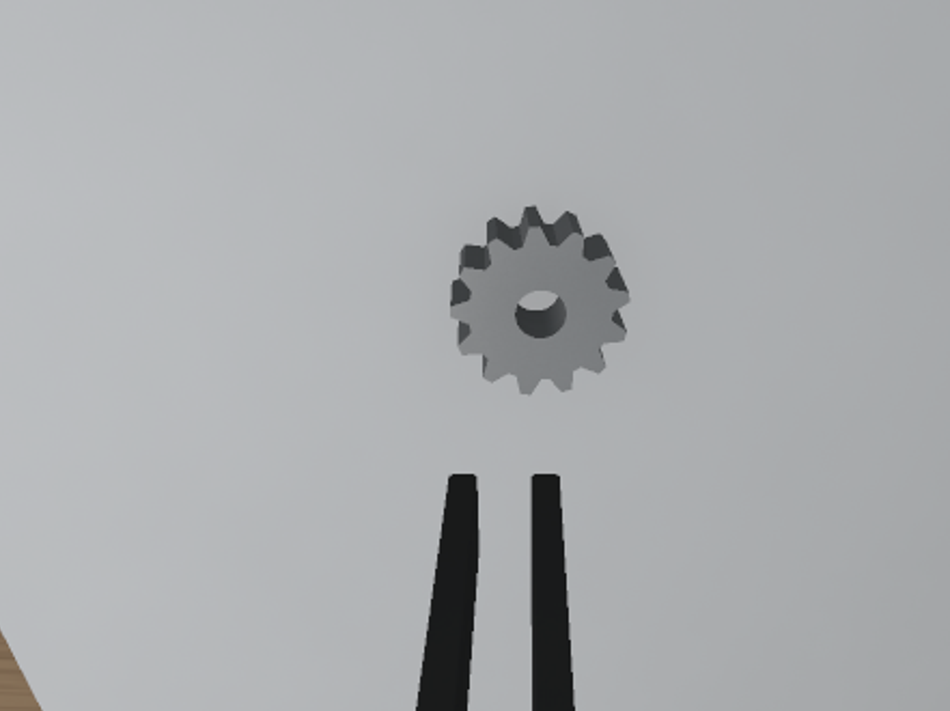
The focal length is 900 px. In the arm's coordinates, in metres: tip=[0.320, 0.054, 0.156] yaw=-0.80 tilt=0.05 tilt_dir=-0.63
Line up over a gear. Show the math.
Gear: pixel (550, 328)
Where the gripper would land: (494, 323)
Gap right in the image ~ 0.013 m
Gap up in the image ~ -0.003 m
Image right, in the arm's axes = (cos(yaw), sin(yaw)) = (cos(-0.80), sin(-0.80)) = (0.697, -0.717)
Image up, in the arm's axes = (-sin(yaw), cos(yaw)) = (0.717, 0.697)
Move = gap right * image right + gap up * image up = 0.013 * (0.697, -0.717) + (-0.003) * (0.717, 0.697) = (0.007, -0.011) m
New position = tip + move = (0.320, 0.054) + (0.007, -0.011) = (0.327, 0.043) m
Length of the move = sqrt(0.007**2 + (-0.011)**2) = 0.013 m
Lined up already (within 0.02 m)? 0.013 < 0.02, so yes
